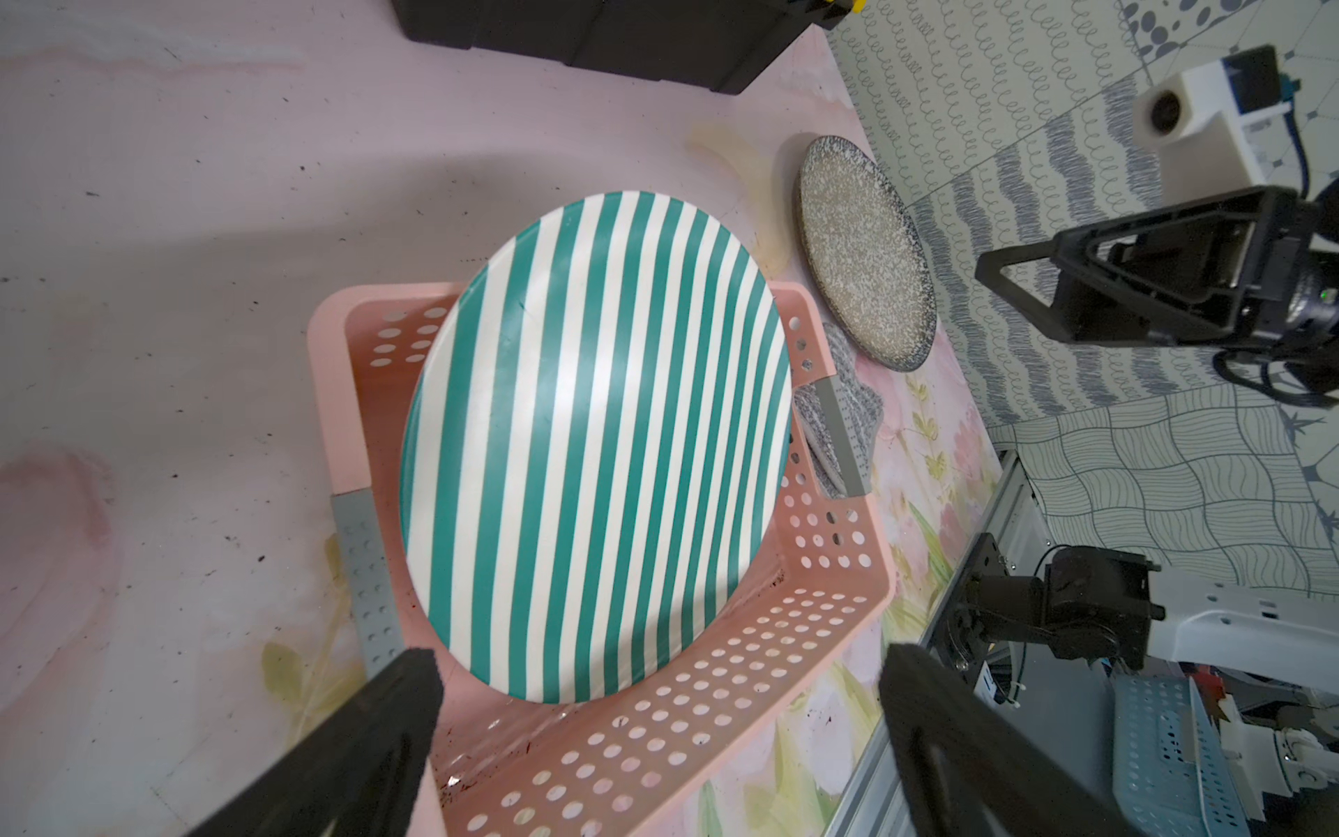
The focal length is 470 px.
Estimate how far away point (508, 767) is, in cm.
22.1
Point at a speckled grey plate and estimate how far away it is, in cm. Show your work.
Position in the image: (858, 234)
Edge pixels: (815, 141), (915, 369)
Size in pixels = sqrt((915 - 815)**2 + (369 - 141)**2) = 249 px
Real size ~ 26.7 cm
Distance = focal length * real size / size in pixels = 470 * 26.7 / 249 = 50.4 cm
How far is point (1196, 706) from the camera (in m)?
0.625
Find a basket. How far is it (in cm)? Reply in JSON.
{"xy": [579, 768], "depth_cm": 21.0}
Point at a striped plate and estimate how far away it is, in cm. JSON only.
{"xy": [593, 466], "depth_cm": 22.9}
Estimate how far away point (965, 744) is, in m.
0.073
